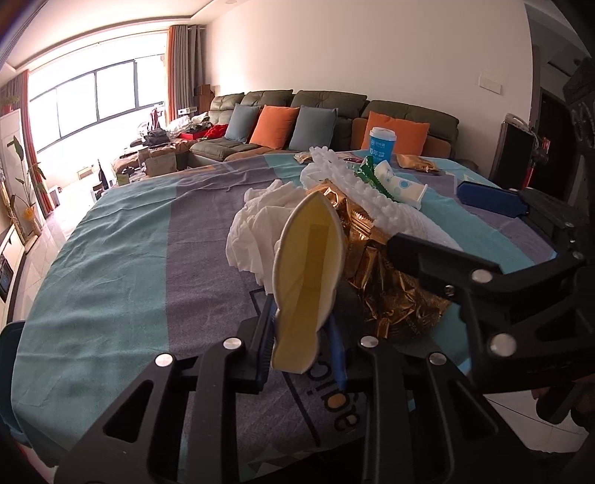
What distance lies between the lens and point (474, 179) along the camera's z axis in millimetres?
457

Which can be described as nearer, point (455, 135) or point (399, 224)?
point (399, 224)

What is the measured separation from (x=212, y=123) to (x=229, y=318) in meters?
2.976

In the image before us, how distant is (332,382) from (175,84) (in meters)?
3.958

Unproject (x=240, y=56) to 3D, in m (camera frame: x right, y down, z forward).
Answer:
(-0.736, -2.388, 2.158)

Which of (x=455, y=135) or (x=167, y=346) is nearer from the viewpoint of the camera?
(x=167, y=346)

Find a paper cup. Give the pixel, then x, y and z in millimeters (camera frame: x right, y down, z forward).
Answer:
[308,275], at (5, 15, 104)

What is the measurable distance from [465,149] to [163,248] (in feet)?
5.810

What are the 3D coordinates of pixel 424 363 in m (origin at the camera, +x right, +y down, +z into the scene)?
(0.045, 0.043, 0.064)

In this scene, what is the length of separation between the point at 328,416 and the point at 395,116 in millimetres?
1667

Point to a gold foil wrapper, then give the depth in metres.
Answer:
[390, 283], 0.131 metres

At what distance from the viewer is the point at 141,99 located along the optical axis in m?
3.158

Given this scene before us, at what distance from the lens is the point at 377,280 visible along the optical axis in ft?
0.434

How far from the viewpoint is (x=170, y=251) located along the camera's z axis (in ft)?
0.655

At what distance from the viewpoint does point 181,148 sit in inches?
78.90

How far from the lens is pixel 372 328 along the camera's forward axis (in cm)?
14.1

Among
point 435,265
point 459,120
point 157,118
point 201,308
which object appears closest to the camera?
point 435,265

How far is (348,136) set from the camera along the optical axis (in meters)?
1.502

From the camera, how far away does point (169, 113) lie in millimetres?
2726
